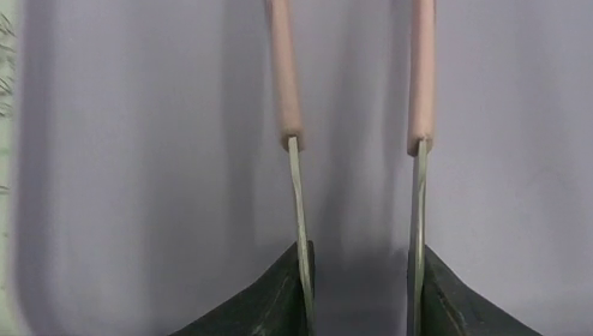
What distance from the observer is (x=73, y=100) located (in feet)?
0.546

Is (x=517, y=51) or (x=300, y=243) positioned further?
(x=517, y=51)

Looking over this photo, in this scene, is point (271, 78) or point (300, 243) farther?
point (271, 78)

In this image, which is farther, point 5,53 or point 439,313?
point 5,53

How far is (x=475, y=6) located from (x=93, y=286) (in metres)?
0.148

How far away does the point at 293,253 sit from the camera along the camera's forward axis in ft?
0.438

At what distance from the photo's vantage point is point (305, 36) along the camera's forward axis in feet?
0.554

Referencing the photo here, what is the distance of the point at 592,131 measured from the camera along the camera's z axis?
16.0 centimetres

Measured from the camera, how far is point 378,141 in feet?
0.530

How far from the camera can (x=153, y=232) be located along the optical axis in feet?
0.519

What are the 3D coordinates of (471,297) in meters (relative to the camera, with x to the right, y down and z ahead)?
(0.034, 0.025, 0.096)

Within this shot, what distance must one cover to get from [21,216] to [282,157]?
77mm

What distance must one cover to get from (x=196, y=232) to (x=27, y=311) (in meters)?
0.050

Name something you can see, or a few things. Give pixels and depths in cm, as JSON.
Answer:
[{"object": "lilac tray", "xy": [571, 79], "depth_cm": 16.4}]

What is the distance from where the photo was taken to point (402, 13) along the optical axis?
0.170 meters

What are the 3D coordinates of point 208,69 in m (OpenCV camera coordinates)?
(-0.027, -0.031, 0.168)

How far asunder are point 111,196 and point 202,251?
1.24 inches

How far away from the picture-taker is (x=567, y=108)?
162 mm
